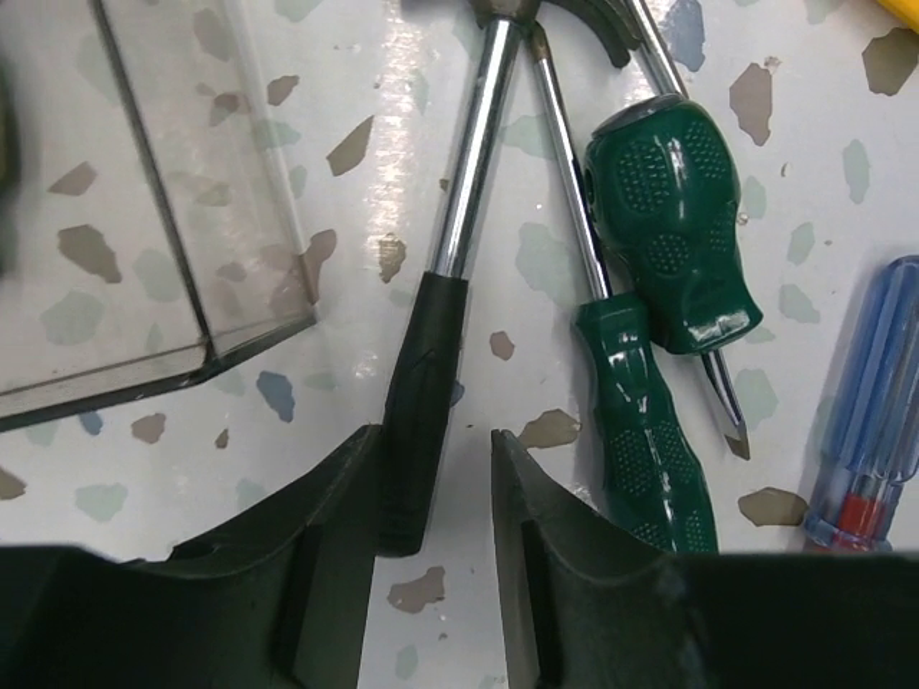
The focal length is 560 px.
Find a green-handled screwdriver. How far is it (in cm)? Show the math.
Pixel: (662, 185)
Opposite edges: (621, 256), (736, 208)
Apparent size = √((736 − 621)² + (256 − 208)²) = 125 px
Physical size ≈ 2.8 cm
Distance = focal length × physical size ÷ apparent size = 560 × 2.8 ÷ 125 = 12.5 cm
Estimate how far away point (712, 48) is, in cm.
14.8
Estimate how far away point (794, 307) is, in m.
0.157
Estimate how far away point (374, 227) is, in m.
0.155
